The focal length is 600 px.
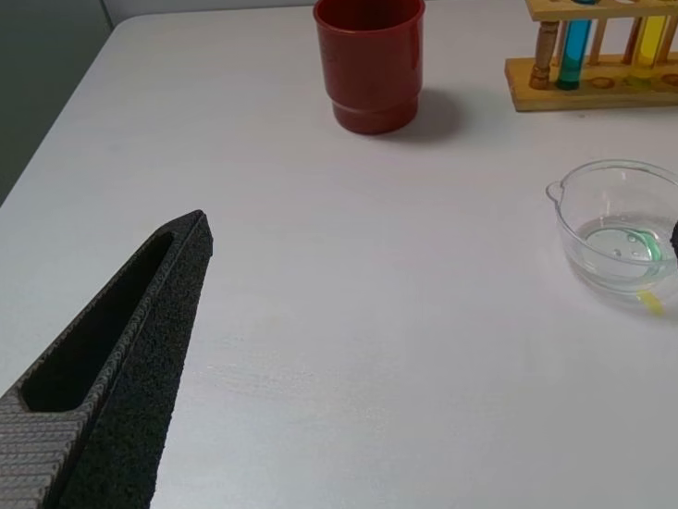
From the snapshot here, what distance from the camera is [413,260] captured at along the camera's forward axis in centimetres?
37.7

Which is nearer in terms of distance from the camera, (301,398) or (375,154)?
(301,398)

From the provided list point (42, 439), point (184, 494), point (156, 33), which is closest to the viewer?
point (42, 439)

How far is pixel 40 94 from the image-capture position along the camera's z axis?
2.532 ft

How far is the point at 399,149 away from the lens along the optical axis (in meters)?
0.454

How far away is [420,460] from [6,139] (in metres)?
0.766

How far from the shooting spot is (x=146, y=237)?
1.364ft

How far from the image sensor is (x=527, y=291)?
1.150ft

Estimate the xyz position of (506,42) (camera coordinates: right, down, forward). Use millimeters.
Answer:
(158, -200, 547)

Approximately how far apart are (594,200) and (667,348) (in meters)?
0.115

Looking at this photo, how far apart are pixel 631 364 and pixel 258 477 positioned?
0.203m

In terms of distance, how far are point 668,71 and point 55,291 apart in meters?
0.494

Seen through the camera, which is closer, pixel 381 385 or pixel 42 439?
pixel 42 439

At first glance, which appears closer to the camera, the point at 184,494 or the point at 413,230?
the point at 184,494

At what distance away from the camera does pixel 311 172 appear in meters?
0.445

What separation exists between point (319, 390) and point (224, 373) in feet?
0.180

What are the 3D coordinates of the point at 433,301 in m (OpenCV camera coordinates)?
(0.057, 0.028, 0.354)

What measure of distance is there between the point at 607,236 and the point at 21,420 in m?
0.364

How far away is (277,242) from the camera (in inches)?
15.75

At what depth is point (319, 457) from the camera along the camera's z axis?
0.977 ft

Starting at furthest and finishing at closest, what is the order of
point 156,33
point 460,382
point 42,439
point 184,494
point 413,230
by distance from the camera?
point 156,33
point 413,230
point 460,382
point 184,494
point 42,439

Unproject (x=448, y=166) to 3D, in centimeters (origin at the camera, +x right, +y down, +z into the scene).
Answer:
(8.2, -6.6, 43.7)

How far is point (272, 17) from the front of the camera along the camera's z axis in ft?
2.040
